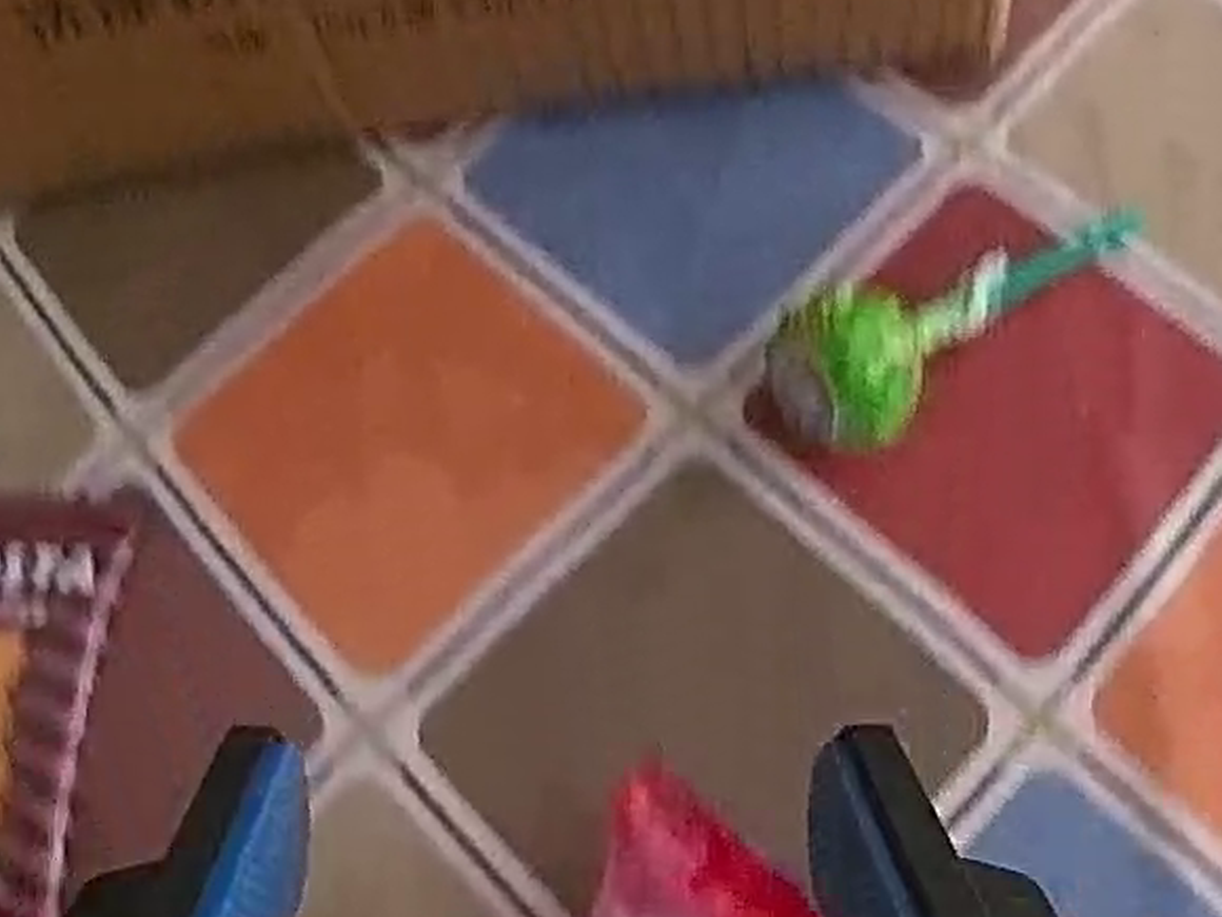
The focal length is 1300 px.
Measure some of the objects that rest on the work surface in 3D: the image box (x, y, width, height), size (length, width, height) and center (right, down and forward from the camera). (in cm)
green lollipop: [763, 213, 377, 238]; [7.5, 2.1, 2.4]; [5.8, -2.6, 20.5] cm

